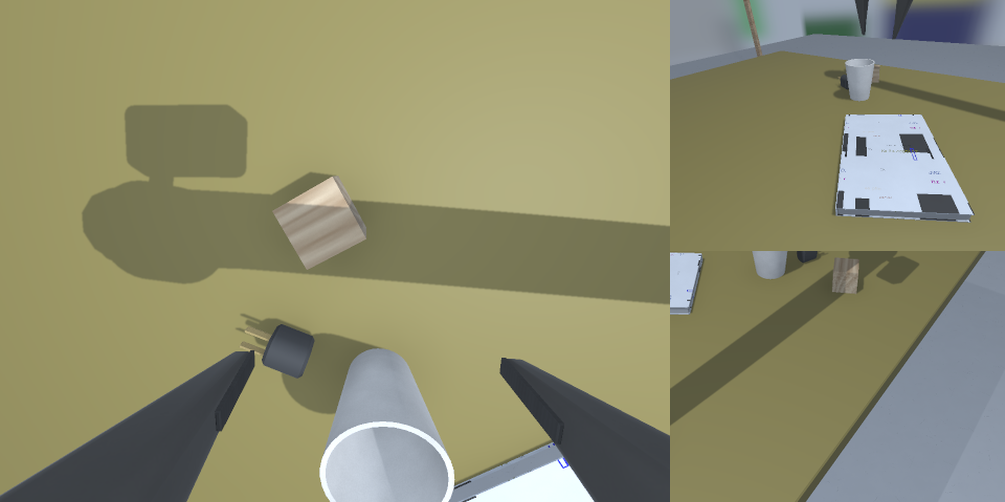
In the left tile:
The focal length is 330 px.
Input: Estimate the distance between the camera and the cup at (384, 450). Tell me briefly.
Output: 22.1 centimetres, roughly.
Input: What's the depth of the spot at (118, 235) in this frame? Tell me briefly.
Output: It's about 25.0 centimetres away.
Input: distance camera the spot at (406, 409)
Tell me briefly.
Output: 17.7 centimetres, roughly.
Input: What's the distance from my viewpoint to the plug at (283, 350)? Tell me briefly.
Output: The camera is 22.3 centimetres from the plug at (283, 350).
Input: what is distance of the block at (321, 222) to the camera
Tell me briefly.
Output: 19.2 centimetres, roughly.
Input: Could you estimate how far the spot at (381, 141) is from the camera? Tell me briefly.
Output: That's 21.7 centimetres.
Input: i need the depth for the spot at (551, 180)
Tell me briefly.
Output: It's roughly 21.3 centimetres from the lens.
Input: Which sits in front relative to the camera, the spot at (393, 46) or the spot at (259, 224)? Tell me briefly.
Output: The spot at (393, 46) is the nearer one.
